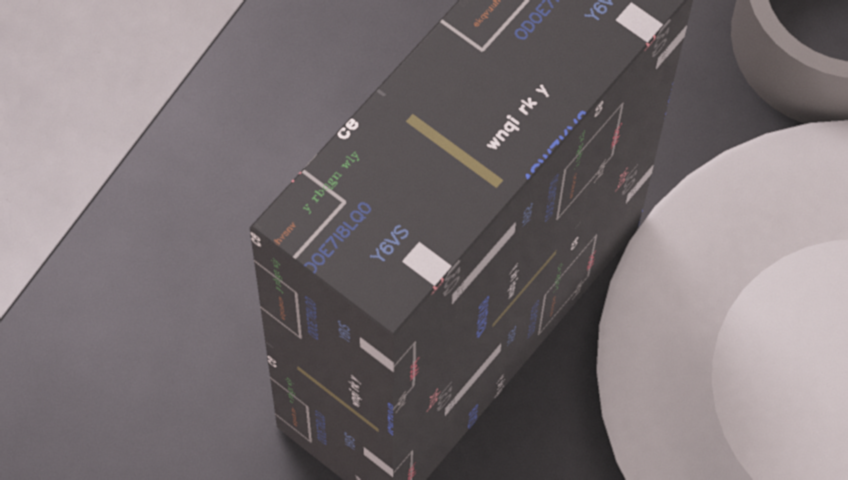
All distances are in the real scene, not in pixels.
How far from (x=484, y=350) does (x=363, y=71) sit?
0.603ft

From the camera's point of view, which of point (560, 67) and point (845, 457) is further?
point (845, 457)

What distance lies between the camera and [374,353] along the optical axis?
2.570ft

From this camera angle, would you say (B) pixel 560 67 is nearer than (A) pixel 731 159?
Yes

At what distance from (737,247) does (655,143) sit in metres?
0.090

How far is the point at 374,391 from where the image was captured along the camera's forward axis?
81.8 cm

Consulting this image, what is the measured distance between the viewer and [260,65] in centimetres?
102.2

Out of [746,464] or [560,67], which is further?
[746,464]

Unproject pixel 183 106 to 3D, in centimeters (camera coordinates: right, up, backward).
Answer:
(-10.3, 5.7, -101.3)

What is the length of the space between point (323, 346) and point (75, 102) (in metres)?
1.018

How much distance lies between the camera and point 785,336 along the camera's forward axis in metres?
0.970

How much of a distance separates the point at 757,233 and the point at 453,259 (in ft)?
0.832

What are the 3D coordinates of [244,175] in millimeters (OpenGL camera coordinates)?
(-76, 27, -1001)

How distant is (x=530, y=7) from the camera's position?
80.3cm

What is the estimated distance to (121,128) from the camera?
70.53 inches

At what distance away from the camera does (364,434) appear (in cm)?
87.1

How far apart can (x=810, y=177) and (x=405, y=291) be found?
287mm

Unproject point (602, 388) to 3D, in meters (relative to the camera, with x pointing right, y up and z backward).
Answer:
(0.072, -0.060, -0.944)

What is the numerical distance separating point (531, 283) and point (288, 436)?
13.5 centimetres

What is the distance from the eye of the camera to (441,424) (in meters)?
0.905

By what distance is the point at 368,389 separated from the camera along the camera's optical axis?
82.2 centimetres
